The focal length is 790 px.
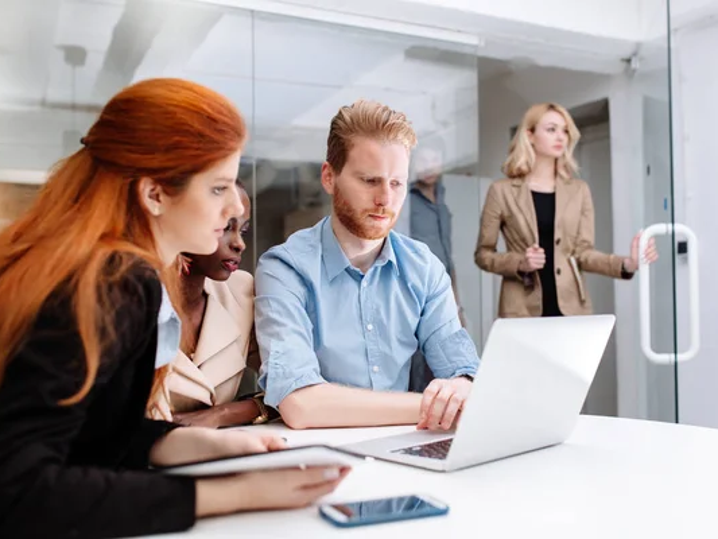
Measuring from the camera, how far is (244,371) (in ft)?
6.30

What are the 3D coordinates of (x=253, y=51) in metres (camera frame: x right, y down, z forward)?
(-0.41, -0.84, 3.08)

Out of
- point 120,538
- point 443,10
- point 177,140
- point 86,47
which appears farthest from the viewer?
point 443,10

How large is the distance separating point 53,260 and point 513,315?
2800mm

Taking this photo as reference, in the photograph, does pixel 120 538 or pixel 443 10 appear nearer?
pixel 120 538

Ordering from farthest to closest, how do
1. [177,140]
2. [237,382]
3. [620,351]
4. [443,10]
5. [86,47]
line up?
[620,351] → [443,10] → [86,47] → [237,382] → [177,140]

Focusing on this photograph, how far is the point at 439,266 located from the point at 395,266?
6.2 inches

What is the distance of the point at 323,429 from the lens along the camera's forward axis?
1.59m

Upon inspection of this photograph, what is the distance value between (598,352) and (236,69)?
2159mm

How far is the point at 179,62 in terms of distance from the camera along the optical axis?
295cm

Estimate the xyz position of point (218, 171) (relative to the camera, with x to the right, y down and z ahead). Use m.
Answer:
(-0.19, -0.14, 1.10)

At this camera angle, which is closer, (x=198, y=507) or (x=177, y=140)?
(x=198, y=507)

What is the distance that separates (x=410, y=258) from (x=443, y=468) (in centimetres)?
98

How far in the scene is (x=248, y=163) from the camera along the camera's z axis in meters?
3.06

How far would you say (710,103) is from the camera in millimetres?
3716

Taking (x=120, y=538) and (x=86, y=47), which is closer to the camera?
(x=120, y=538)

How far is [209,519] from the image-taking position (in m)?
0.88

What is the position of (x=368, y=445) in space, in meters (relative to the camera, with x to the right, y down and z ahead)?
(0.02, 0.29, 1.31)

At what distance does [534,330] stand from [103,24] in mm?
2276

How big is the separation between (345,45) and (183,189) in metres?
2.36

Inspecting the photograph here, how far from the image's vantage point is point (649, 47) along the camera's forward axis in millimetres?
3765

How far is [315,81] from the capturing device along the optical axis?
10.6ft

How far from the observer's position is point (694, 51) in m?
3.78
